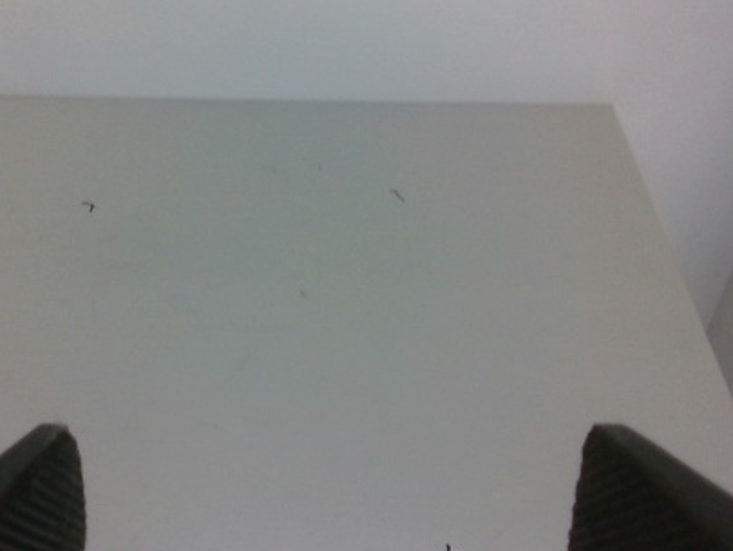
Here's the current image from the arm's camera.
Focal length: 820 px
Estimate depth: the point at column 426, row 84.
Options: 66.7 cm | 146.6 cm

66.7 cm

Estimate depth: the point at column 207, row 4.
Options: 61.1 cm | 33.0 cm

61.1 cm

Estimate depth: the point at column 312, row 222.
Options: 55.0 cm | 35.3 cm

55.0 cm

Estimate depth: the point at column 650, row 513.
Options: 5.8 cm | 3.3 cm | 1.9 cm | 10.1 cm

10.1 cm

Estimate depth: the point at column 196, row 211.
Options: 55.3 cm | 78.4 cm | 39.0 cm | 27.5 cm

55.3 cm

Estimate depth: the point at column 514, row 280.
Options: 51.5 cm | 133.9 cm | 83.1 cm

51.5 cm

